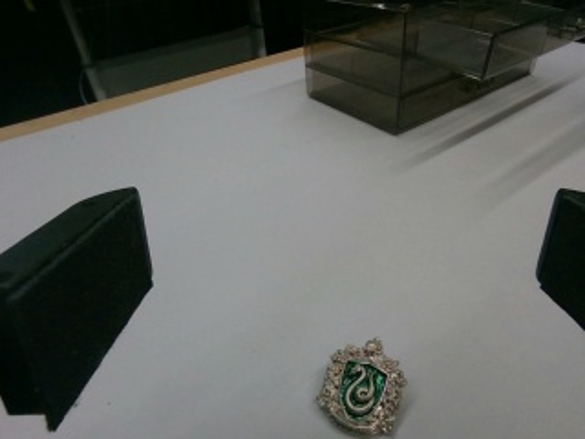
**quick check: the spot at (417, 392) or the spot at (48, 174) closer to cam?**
The spot at (417, 392).

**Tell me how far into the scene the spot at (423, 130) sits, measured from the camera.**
36.5 cm.

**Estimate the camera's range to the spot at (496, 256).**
23.1 cm.

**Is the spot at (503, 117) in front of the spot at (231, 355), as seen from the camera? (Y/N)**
N.

